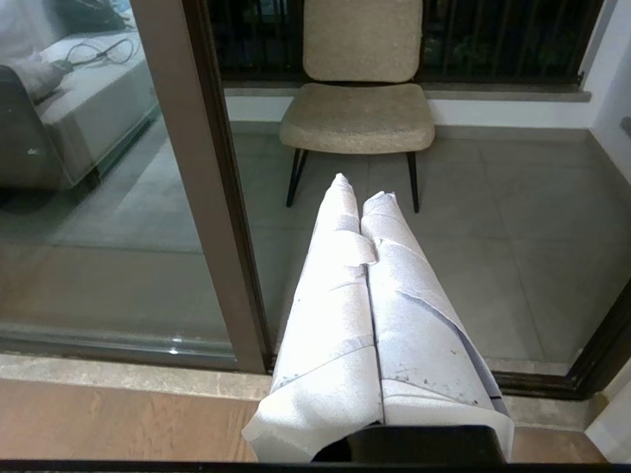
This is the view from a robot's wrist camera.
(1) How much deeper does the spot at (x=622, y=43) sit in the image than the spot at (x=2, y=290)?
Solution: 0.63 metres
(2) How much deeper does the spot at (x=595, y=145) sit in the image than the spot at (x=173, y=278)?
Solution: 0.99 metres
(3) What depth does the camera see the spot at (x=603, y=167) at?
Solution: 1.97 metres
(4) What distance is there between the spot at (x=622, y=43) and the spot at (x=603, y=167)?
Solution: 0.54 metres
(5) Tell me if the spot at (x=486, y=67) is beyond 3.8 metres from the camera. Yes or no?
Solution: No
